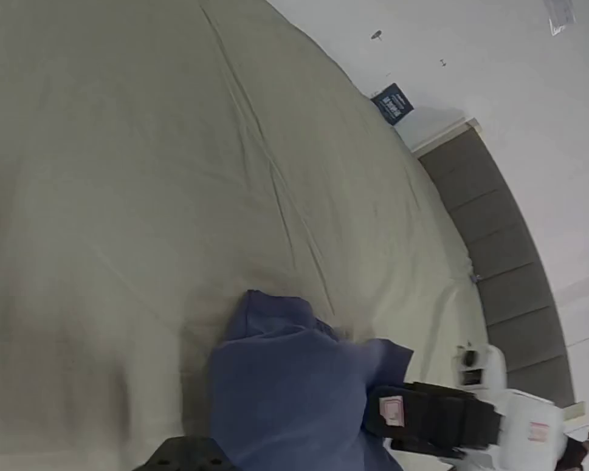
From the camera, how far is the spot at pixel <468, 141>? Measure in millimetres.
1373mm.

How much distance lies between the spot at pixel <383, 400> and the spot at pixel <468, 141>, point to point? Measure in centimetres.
143.9cm.

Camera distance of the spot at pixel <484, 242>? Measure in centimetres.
118.6cm.

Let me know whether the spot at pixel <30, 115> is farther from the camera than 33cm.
No.

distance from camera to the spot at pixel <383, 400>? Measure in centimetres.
22.6cm.

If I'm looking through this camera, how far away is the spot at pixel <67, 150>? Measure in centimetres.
15.6cm.

